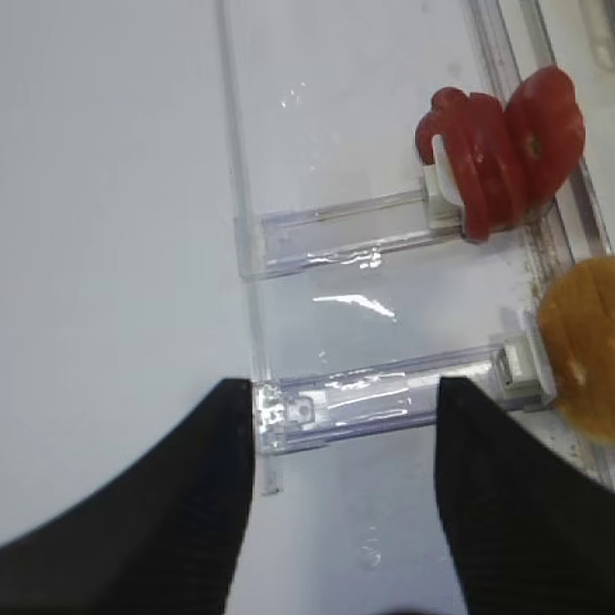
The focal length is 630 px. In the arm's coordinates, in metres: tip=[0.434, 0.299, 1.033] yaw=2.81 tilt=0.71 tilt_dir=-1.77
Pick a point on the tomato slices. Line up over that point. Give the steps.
Tomato slices: at (502, 151)
Where the gripper would land: (391, 468)
Gap right in the image: about 0.064 m
Gap up in the image: about 0.149 m
Image right, in the arm's axes = (cos(yaw), sin(yaw)) = (cos(2.81), sin(2.81)) = (-0.946, 0.326)
Image up, in the arm's axes = (-sin(yaw), cos(yaw)) = (-0.326, -0.946)
Move = gap right * image right + gap up * image up = 0.064 * (-0.946, 0.326) + 0.149 * (-0.326, -0.946) = (-0.109, -0.120) m
New position = tip + move = (0.434, 0.299) + (-0.109, -0.120) = (0.325, 0.179) m
Distance to move = sqrt((-0.109)^2 + (-0.120)^2) = 0.162 m
Lined up already (within 0.02 m)? 0.162 >= 0.02, so no
